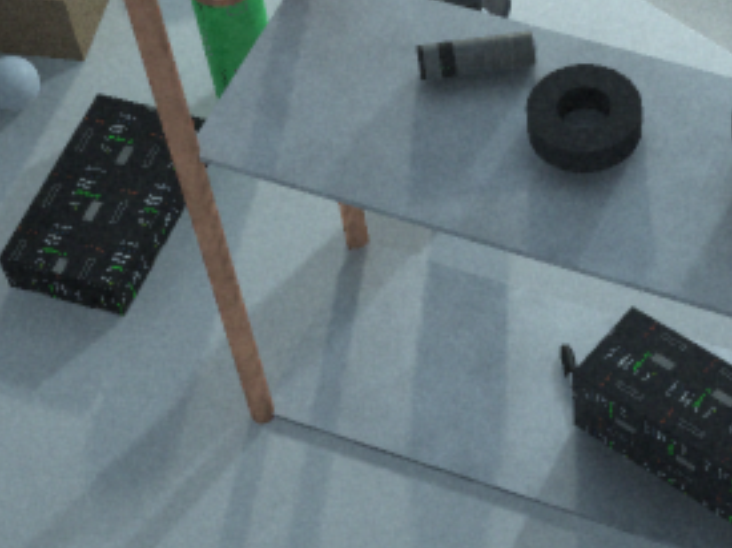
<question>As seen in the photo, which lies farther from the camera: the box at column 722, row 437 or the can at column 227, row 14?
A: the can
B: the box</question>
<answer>A</answer>
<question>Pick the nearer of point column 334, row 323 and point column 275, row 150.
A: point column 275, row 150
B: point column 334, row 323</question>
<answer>A</answer>
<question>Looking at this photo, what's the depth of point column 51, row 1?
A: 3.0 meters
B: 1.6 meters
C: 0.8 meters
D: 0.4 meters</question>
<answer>B</answer>
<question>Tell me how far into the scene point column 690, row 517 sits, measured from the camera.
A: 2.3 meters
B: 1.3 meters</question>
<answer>B</answer>
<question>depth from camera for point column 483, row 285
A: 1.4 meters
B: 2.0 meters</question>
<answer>A</answer>
